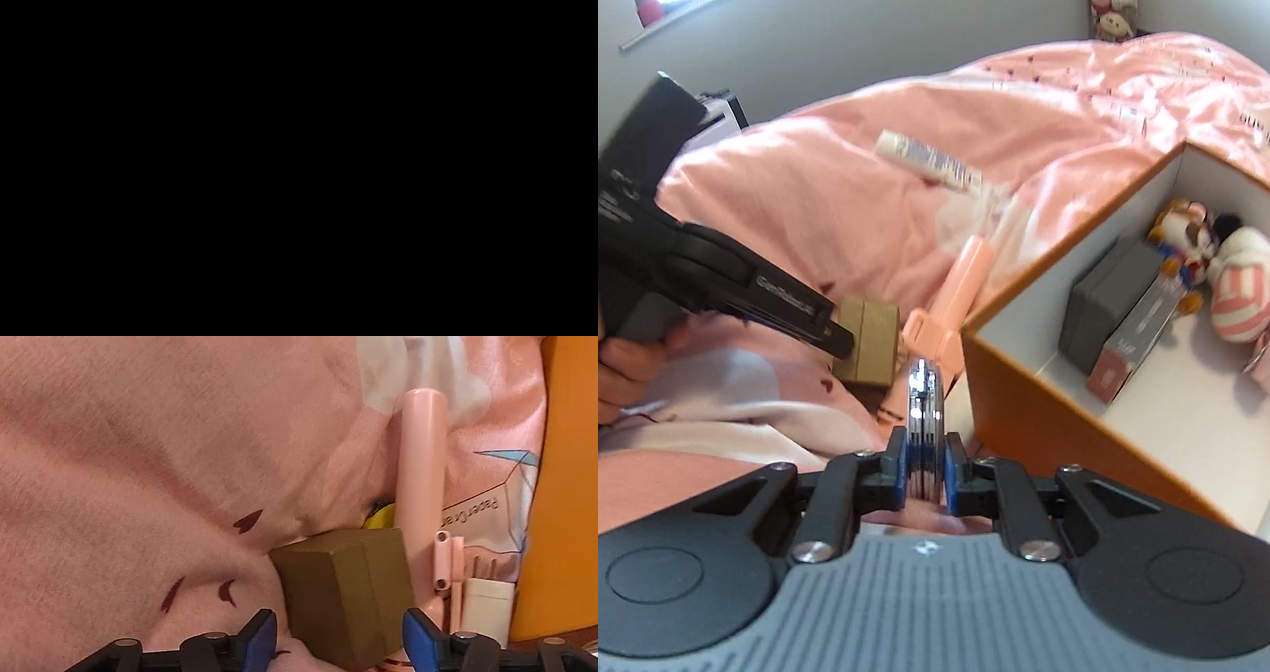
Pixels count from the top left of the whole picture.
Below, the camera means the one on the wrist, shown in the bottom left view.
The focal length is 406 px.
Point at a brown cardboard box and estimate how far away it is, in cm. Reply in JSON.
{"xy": [345, 595], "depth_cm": 17.4}
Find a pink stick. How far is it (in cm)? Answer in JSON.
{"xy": [418, 464], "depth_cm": 22.7}
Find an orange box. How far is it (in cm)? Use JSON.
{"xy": [594, 486], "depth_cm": 19.3}
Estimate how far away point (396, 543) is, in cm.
19.4
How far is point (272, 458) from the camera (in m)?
0.181
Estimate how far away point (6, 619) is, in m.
0.077
